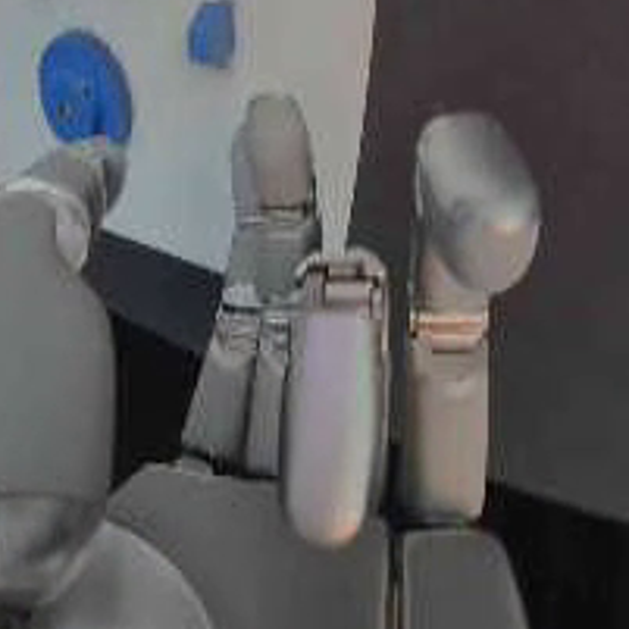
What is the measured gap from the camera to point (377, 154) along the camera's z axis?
0.611 ft

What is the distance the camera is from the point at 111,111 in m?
0.188

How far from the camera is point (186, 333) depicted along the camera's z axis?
0.309 metres

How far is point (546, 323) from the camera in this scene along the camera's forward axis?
21.3 centimetres

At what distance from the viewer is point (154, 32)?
0.558 ft

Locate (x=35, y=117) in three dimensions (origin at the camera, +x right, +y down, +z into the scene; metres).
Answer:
(-0.174, -0.100, 0.220)

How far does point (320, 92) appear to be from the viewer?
171mm

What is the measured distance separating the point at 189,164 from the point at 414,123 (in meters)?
0.115

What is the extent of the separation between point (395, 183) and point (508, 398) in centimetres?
13.1

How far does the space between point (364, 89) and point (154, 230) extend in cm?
15.0

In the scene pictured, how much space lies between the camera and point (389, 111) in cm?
17.3

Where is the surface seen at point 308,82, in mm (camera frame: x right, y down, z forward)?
(0, -76, 170)

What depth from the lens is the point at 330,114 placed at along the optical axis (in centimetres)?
17.6

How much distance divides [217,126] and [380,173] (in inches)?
3.09

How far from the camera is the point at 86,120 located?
0.612ft

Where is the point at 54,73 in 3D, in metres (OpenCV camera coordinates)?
(-0.133, -0.102, 0.181)
